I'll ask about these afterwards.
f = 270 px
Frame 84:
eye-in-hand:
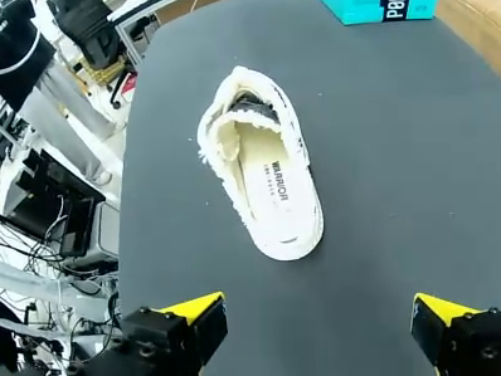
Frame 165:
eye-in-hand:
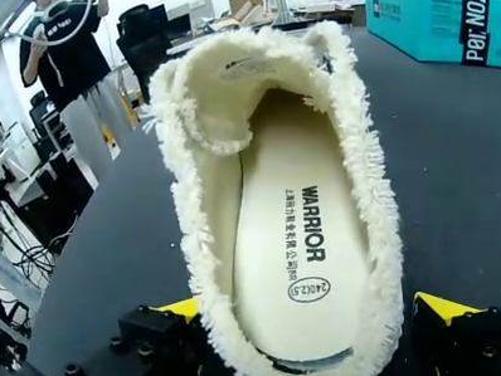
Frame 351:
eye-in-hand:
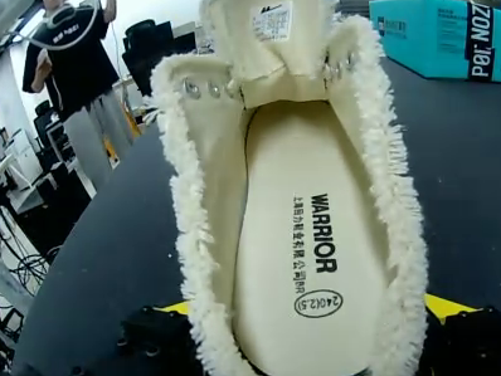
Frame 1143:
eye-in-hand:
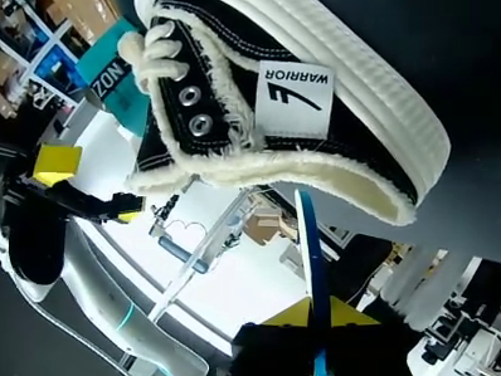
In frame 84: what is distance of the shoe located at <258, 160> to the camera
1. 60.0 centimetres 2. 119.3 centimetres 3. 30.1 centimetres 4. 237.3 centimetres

3.

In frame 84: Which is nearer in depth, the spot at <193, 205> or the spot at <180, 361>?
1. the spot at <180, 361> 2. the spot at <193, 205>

1.

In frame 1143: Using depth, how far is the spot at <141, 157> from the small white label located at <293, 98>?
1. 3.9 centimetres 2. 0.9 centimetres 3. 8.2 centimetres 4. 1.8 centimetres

3.

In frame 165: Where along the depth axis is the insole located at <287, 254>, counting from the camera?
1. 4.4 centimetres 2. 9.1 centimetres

2.

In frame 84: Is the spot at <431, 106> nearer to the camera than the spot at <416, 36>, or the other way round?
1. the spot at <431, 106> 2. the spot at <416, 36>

1.

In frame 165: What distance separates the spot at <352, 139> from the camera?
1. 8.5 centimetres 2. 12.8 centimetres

1.

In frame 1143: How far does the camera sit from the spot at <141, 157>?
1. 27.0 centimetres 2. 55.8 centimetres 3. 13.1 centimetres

3.

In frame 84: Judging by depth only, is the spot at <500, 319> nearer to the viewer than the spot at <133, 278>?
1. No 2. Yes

2.

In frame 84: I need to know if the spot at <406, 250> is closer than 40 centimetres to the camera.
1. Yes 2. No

1.

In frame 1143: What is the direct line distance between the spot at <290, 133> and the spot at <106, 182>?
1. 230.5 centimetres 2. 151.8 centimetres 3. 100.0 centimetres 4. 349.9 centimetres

4.

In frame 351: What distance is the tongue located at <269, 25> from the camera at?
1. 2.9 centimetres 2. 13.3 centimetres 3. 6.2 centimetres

2.

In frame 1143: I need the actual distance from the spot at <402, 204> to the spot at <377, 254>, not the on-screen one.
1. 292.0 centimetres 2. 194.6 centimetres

2.

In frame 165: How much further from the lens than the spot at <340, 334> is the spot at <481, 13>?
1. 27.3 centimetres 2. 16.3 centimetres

2.

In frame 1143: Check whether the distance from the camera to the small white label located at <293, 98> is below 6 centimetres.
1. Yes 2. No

2.

